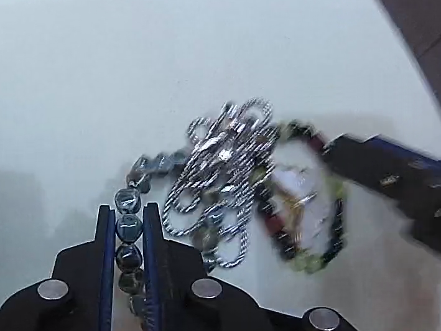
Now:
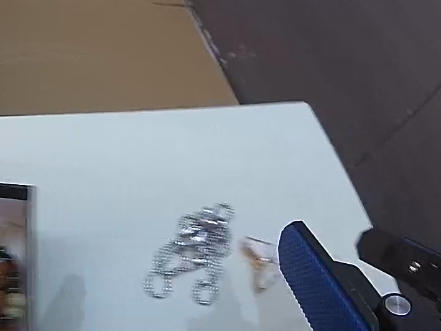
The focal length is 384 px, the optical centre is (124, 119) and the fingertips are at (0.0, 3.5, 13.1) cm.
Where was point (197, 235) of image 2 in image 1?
[221, 148]
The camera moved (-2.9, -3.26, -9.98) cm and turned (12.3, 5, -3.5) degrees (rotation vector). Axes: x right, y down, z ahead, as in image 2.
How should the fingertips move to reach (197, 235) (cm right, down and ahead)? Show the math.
Same point in image 1: (221, 148)
Lens distortion: too large to triangulate
Depth ≈ 26.4 cm
Right of the camera ≈ 5.3 cm
Down from the camera ≈ 8.3 cm
From the fingertips = (right, down, depth) - fingertips = (5.3, 8.3, 26.4) - (0.0, 3.5, 13.1) = (5.3, 4.8, 13.3) cm
Would closing now pinch that exact spot? no
